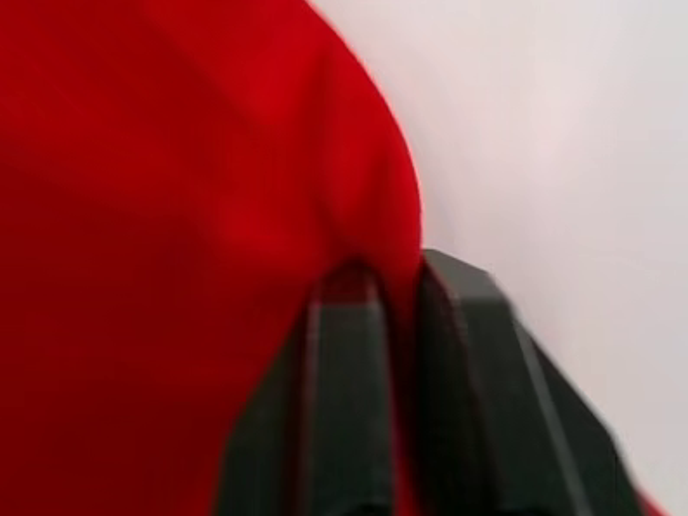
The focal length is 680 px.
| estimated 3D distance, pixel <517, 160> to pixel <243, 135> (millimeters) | 45 |
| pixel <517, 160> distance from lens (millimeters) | 109 |
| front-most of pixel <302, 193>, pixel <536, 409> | pixel <536, 409> |
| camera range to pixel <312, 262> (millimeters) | 95 |
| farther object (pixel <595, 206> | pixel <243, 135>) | pixel <595, 206> |
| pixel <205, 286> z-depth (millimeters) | 96 |
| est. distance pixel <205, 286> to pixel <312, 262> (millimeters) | 15 |
